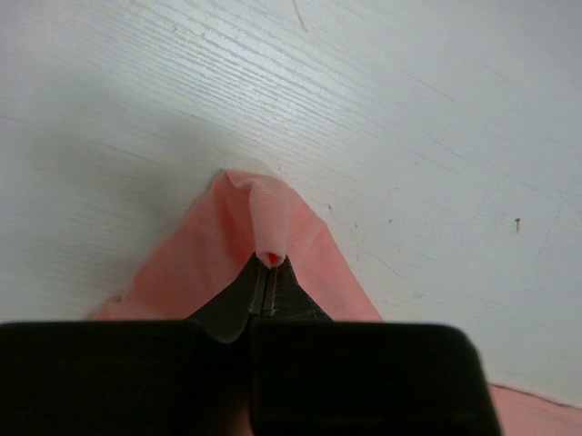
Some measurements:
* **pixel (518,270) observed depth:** 225 mm
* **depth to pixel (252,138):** 162 mm
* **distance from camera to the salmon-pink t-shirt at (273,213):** 165 mm
